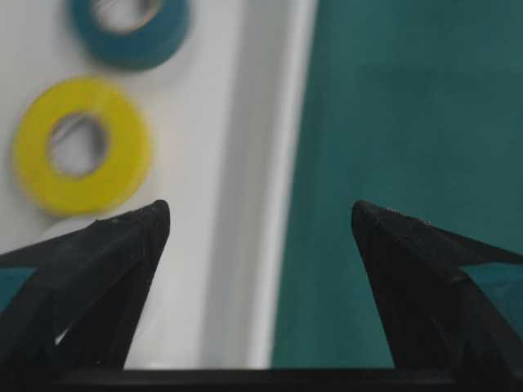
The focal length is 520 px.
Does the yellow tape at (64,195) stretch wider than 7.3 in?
No
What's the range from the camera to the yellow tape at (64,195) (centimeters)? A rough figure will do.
About 30 cm
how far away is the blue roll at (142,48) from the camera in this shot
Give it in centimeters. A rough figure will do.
About 31 cm
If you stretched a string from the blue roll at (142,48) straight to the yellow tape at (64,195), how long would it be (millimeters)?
About 97 mm
